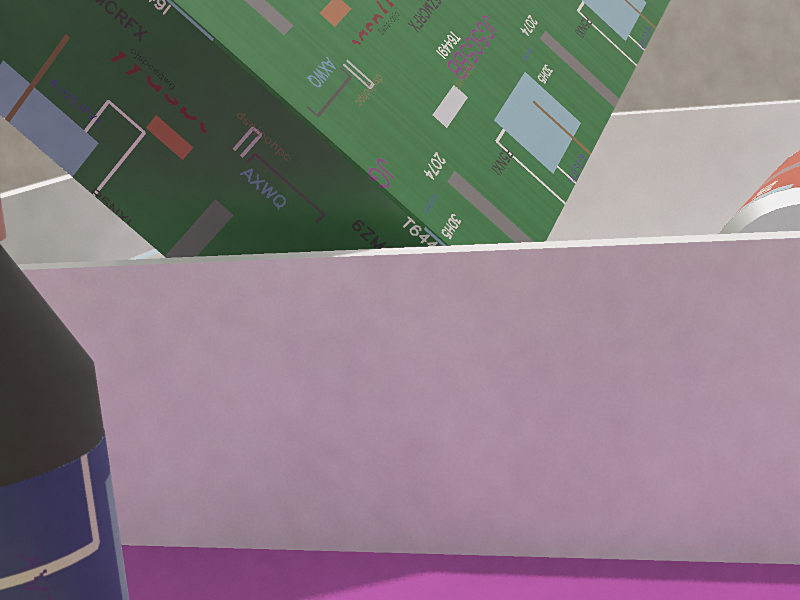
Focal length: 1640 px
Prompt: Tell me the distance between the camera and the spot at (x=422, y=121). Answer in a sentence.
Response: The estimated depth of the spot at (x=422, y=121) from the camera is 0.427m.

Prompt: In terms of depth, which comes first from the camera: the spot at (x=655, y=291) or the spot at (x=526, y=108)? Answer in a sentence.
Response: Looking at the spot at (x=655, y=291) and the spot at (x=526, y=108), the camera sits closer to the spot at (x=655, y=291).

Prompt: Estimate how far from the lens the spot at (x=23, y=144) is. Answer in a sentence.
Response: The z-distance from the camera to the spot at (x=23, y=144) is 4.017m.

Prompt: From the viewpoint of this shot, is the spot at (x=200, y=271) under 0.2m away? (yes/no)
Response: No

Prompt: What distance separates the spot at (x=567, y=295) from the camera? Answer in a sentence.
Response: The spot at (x=567, y=295) has a depth from the camera of 0.376m.

